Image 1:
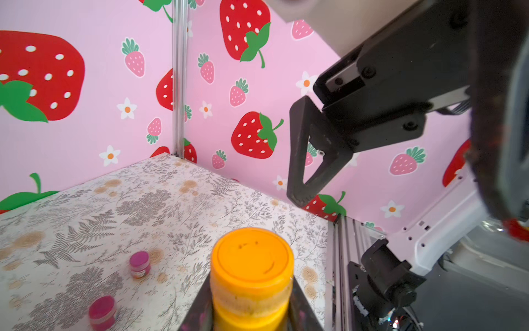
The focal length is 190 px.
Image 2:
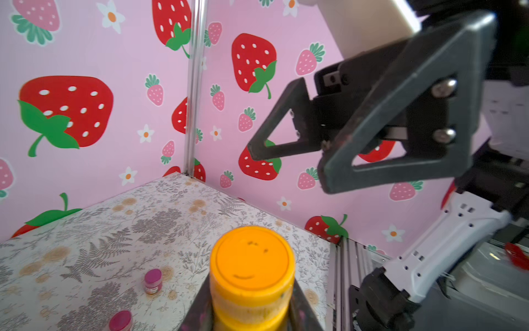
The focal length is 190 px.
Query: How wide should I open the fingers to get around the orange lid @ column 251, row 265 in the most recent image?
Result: In reality, the orange lid @ column 251, row 265 in the most recent image is 3.0 centimeters wide.
